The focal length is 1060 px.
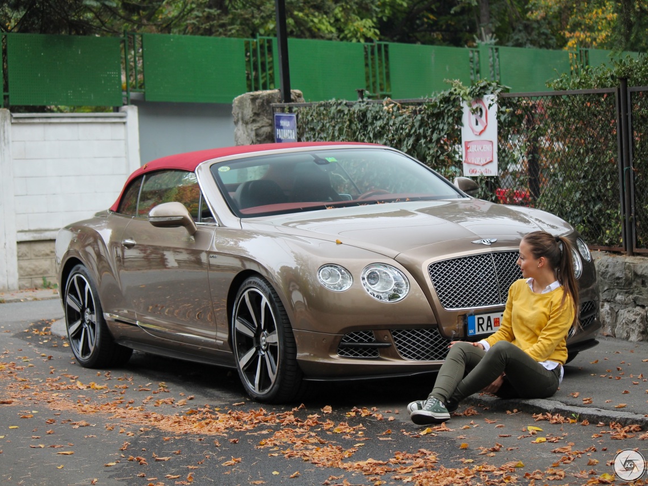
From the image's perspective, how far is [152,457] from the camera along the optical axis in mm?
5620

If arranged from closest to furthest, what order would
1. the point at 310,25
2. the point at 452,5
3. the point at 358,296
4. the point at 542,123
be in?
the point at 358,296 → the point at 542,123 → the point at 310,25 → the point at 452,5

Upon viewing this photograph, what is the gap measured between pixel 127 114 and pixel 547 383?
12448mm

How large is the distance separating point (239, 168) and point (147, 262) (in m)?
0.99

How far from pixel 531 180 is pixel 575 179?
0.64 metres

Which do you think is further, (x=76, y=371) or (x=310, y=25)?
(x=310, y=25)

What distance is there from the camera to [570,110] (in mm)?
9639

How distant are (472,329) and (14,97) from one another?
11895 mm

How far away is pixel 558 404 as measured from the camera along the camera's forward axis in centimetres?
599

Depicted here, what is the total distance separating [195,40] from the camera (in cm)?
1882

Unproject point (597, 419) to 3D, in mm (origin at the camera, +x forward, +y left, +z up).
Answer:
(5696, -1466, -947)

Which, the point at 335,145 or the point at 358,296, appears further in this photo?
the point at 335,145

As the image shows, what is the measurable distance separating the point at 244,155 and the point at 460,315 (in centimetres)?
243

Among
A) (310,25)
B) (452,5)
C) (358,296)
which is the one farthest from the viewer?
(452,5)

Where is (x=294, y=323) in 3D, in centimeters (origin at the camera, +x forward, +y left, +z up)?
(638, 18, -48)

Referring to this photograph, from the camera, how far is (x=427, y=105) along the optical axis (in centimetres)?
1130

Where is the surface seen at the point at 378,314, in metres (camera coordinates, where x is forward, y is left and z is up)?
(6.22, -0.32, -0.42)

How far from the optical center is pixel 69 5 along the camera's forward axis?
56.3 feet

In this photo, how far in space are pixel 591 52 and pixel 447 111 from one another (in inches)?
590

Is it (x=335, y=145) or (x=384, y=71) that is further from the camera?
(x=384, y=71)

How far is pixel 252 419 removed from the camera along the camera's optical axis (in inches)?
249

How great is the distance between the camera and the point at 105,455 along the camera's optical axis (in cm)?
573

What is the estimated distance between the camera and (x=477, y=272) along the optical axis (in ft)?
21.2
